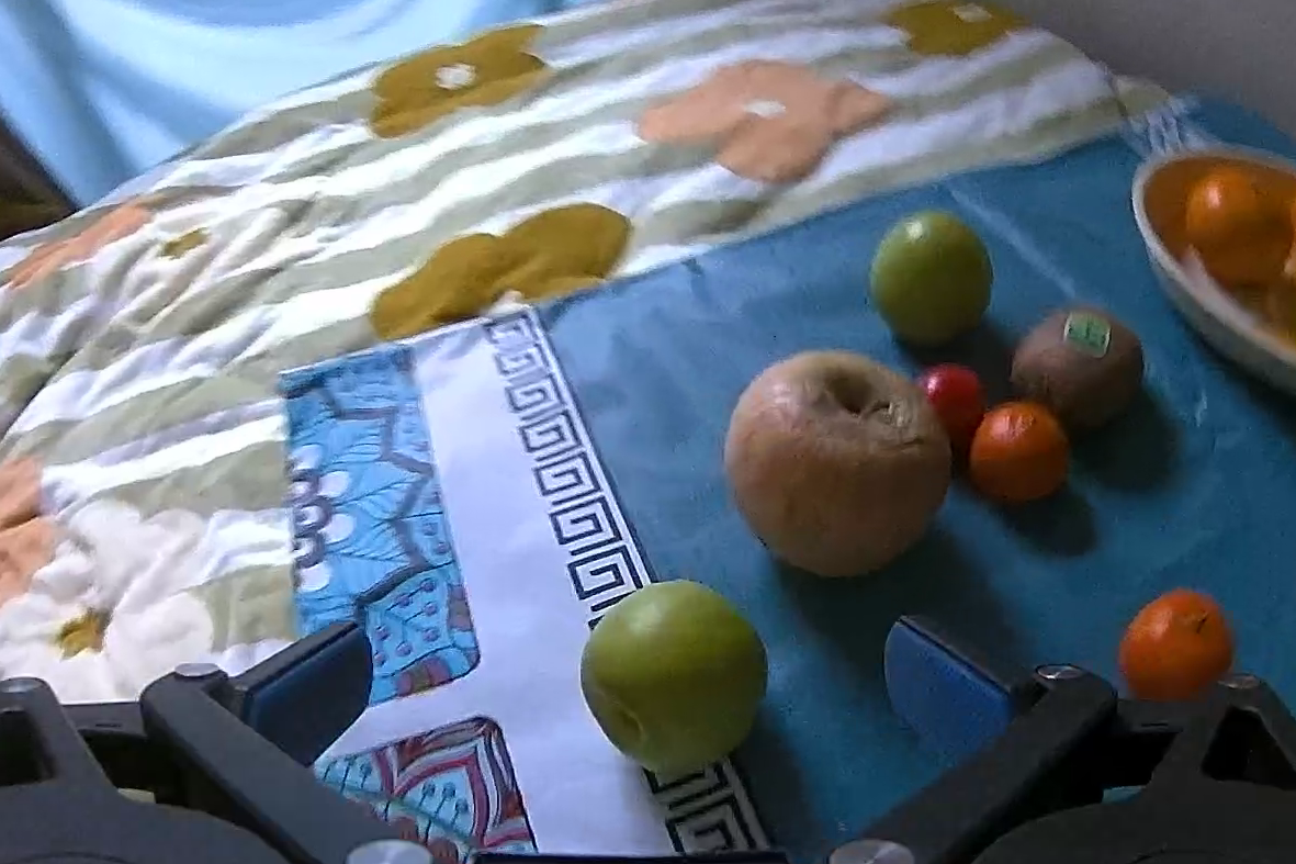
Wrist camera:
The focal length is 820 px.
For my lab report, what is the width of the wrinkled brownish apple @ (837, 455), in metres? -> Best guess: 0.068 metres.
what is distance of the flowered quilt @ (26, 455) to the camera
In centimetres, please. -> I'd estimate 71.3 centimetres.
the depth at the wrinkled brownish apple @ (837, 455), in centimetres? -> About 23.1 centimetres.
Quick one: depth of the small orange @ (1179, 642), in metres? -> About 0.202 metres from the camera.
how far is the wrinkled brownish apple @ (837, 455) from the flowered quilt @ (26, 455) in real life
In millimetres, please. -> Roughly 863 millimetres.
